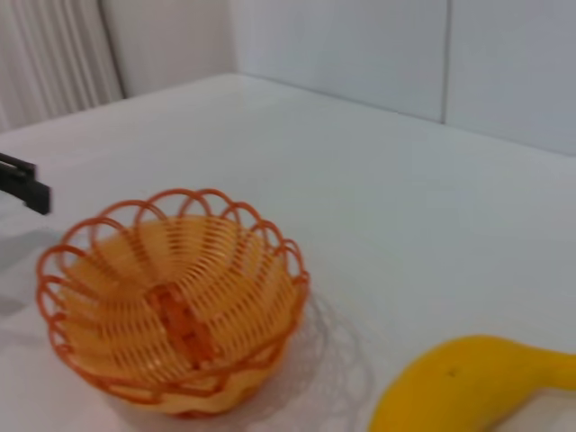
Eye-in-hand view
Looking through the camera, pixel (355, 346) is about 0.27 metres away.
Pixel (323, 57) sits 0.64 metres from the camera.
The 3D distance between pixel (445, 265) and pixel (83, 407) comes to 0.21 metres.
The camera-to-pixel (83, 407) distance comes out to 0.26 metres.
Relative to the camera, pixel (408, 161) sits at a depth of 0.46 metres.
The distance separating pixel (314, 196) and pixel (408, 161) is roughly 0.09 metres.
